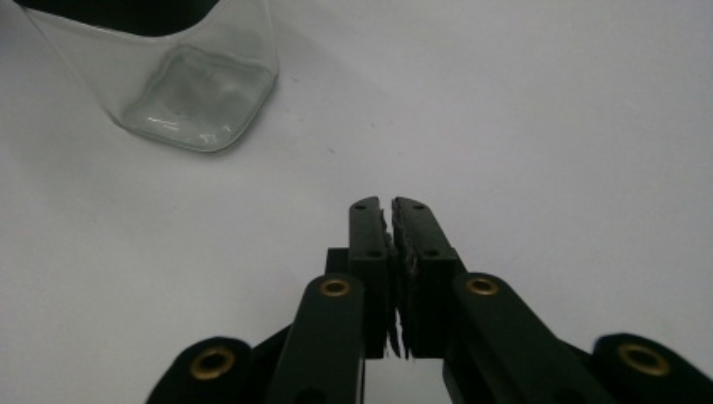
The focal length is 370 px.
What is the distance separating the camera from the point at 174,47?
21.0 cm

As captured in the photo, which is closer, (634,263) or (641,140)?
(634,263)

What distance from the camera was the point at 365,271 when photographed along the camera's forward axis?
0.075 meters

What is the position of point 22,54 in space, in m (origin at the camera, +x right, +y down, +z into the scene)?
(-0.186, -0.083, 0.203)

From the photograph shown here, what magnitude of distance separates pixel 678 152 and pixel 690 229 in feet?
0.155

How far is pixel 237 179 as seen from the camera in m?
0.172

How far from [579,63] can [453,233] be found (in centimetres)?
14.8

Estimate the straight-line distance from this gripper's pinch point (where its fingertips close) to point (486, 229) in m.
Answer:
0.072

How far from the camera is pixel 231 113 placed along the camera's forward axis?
7.44 inches

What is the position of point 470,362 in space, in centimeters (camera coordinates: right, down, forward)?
(2.0, 2.7, 6.2)

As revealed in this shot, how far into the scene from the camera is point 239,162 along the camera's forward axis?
0.578 feet

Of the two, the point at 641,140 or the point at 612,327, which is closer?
the point at 612,327

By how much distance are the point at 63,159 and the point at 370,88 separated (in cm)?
15.7

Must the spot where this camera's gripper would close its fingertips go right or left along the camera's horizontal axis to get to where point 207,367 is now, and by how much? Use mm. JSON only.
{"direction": "left", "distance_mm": 31}

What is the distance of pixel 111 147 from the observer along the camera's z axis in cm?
17.7

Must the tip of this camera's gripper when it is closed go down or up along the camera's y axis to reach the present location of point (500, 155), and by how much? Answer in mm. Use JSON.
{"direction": "up", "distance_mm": 32}

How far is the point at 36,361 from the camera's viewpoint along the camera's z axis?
130mm

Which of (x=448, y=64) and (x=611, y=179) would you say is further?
(x=448, y=64)

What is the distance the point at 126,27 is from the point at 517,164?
0.566ft

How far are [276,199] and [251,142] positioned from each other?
3.6 cm

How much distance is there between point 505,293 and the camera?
0.066m

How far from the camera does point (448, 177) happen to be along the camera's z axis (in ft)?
0.581

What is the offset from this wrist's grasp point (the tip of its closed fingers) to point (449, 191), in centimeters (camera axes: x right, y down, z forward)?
(3.6, -1.4, 6.1)

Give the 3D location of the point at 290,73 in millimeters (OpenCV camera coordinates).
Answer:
(-37, -74, 207)

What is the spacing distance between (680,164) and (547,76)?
0.082m

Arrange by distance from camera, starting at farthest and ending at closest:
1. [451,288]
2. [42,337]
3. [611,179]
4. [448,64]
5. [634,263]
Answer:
[448,64], [611,179], [634,263], [42,337], [451,288]

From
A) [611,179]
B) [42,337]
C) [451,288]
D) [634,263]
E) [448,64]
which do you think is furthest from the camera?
[448,64]
